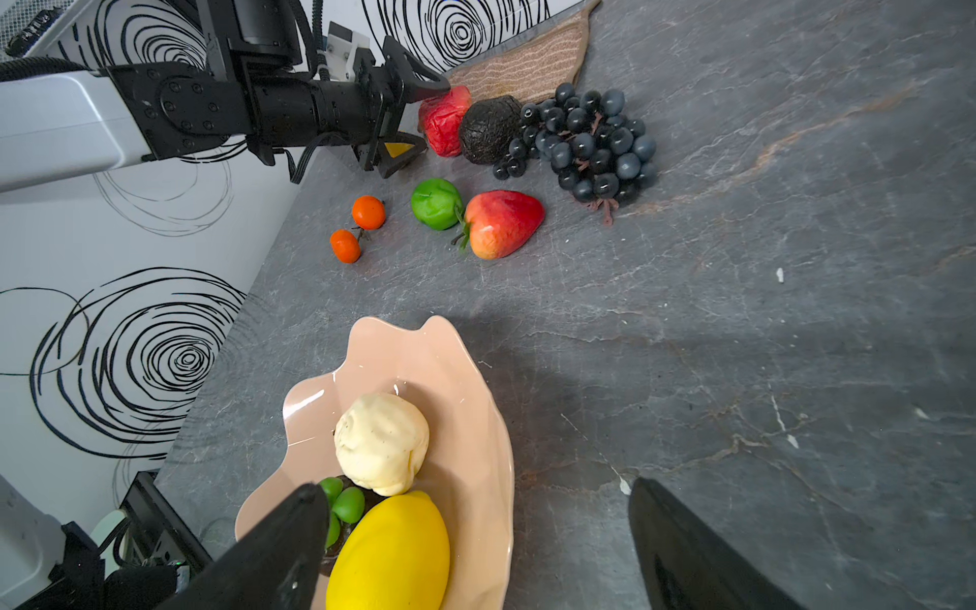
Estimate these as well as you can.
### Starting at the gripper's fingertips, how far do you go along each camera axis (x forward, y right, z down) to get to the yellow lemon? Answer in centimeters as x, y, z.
(9.7, -4.7, 9.0)

